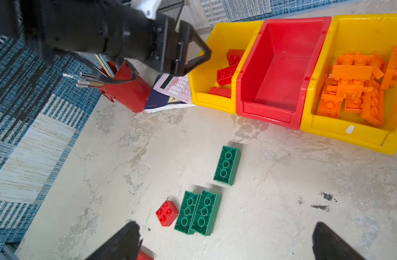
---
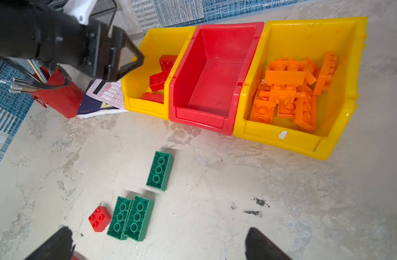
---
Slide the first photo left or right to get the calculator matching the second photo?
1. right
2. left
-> 2. left
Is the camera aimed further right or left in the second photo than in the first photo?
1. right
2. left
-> 1. right
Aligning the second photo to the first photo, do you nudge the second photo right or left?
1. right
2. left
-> 1. right
